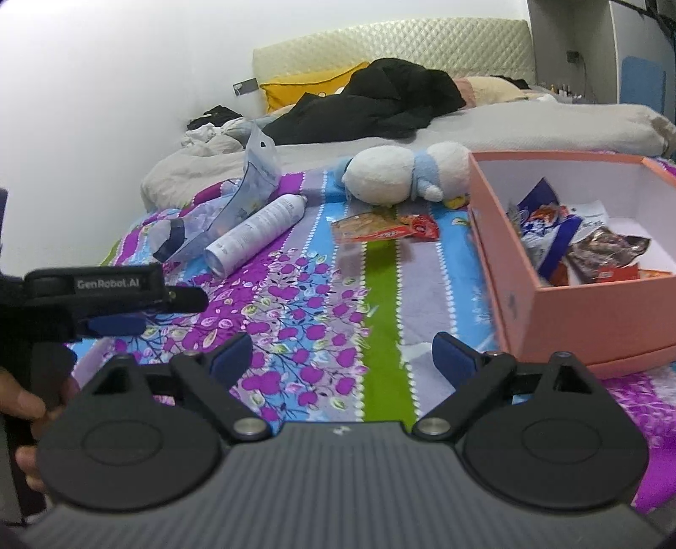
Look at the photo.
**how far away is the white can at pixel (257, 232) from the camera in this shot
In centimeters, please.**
Roughly 50.3 cm.

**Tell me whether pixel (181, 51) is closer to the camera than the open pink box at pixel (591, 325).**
No.

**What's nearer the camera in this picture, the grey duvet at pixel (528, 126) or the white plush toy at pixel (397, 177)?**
The white plush toy.

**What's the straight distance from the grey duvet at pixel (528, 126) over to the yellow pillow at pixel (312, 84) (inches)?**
Roughly 52.9 in.

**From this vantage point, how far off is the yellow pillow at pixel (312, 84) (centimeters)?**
Roughly 161.1 cm.

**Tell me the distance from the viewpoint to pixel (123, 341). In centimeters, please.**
Roughly 33.5 cm.

